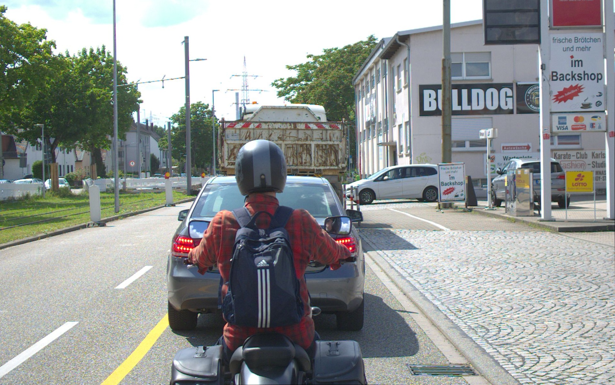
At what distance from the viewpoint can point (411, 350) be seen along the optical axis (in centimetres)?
950

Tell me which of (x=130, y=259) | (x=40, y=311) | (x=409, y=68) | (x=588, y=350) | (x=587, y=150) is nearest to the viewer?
(x=588, y=350)

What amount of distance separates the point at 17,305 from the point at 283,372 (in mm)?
8856

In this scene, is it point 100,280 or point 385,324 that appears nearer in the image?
point 385,324

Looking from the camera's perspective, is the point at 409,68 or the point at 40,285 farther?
the point at 409,68

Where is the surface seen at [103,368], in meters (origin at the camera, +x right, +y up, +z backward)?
(-1.57, -1.39, -8.51)

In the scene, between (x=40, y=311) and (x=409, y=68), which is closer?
(x=40, y=311)

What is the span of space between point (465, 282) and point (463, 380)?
247 inches

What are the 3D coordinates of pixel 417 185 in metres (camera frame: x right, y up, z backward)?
(4.74, 0.13, -46.37)

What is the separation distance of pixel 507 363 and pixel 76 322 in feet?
15.3

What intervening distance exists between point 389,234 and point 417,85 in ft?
90.3

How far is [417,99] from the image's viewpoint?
51.5 m

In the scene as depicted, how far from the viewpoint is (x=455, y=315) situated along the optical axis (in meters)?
11.5

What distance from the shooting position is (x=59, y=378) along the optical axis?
824 cm

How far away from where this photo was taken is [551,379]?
788 cm

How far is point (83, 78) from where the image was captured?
72700 mm

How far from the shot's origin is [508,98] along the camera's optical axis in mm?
49565

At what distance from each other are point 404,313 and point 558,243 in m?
9.37

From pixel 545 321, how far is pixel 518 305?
125cm

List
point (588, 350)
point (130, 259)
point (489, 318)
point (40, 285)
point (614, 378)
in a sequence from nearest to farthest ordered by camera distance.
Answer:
point (614, 378)
point (588, 350)
point (489, 318)
point (40, 285)
point (130, 259)

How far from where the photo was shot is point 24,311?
12.2m

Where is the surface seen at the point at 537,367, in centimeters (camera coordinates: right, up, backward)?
(176, -135, -833)

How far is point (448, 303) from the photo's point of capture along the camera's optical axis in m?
12.3
